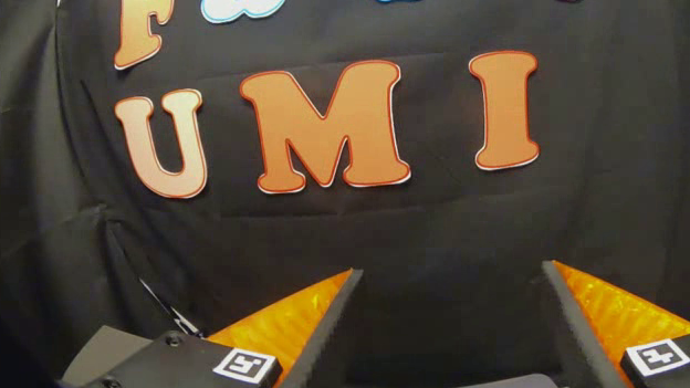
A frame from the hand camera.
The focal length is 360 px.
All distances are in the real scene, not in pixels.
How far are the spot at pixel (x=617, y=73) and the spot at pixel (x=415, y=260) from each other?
31.0 in
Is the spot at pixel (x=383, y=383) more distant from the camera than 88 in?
no
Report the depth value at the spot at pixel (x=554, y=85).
28.4 in
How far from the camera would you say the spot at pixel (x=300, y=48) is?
29.3 in
